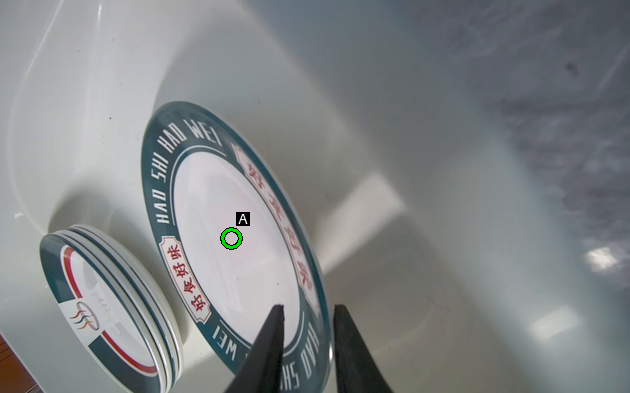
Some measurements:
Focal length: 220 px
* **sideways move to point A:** left by 5.1cm
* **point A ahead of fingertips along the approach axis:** 6.2cm
